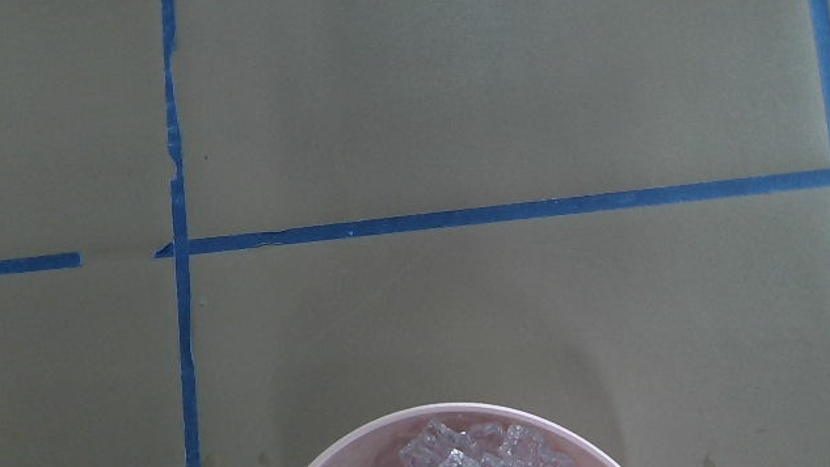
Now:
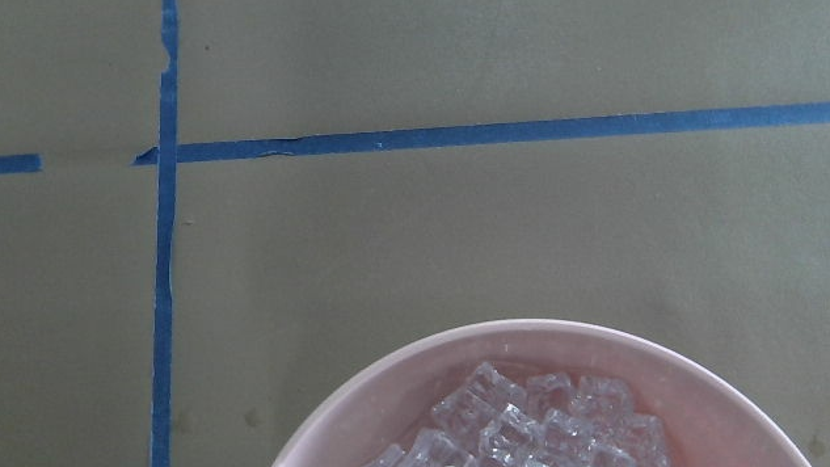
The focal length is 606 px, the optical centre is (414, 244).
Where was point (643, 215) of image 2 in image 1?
[565, 283]
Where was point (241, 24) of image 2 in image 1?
[232, 136]
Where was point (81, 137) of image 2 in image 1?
[111, 236]
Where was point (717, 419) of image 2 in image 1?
[597, 466]
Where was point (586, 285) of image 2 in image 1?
[522, 342]
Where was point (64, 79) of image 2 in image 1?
[93, 188]
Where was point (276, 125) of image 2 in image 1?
[266, 220]
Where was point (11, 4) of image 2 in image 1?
[43, 126]
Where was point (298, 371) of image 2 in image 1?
[297, 420]
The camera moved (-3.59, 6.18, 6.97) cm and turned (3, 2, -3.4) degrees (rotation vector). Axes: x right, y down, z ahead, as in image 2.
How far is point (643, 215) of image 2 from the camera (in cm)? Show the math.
In image 1: (565, 283)
Lens distortion: small
Corrected for the turn = (565, 283) rotated by (-3, -2, 3.4) degrees = (540, 323)
Disparity in y = 323 − 215 = 108 px
Pixels from centre = 323 − 244 = 79 px
Depth = (focal length × move down − pixels from centre × move ahead) / disparity = (606 × 6.18 − 79 × 6.97) / 108 = (3745.08 − 550.63) / 108 = 3194.45 / 108 = 29.6 cm
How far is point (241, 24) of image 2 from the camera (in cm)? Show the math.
In image 1: (232, 136)
Lens distortion: small
Corrected for the turn = (232, 136) rotated by (-3, -2, 3.4) degrees = (216, 156)
Disparity in y = 156 − 24 = 132 px
Pixels from centre = 156 − 244 = -88 px
Depth = (focal length × move down − pixels from centre × move ahead) / disparity = (606 × 6.18 − (-88) × 6.97) / 132 = (3745.08 − (-613.36)) / 132 = 4358.44 / 132 = 33.0 cm
